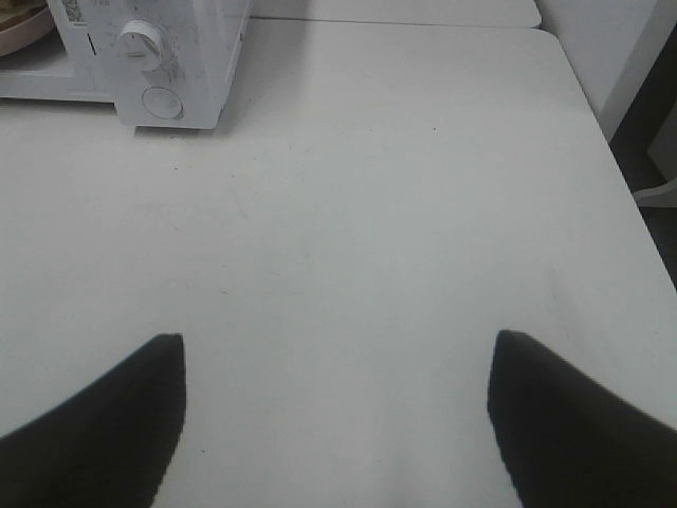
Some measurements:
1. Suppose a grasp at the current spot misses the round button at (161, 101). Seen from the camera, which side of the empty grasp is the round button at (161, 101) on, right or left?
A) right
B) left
B
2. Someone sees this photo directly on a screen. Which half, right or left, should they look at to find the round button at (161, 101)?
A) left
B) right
A
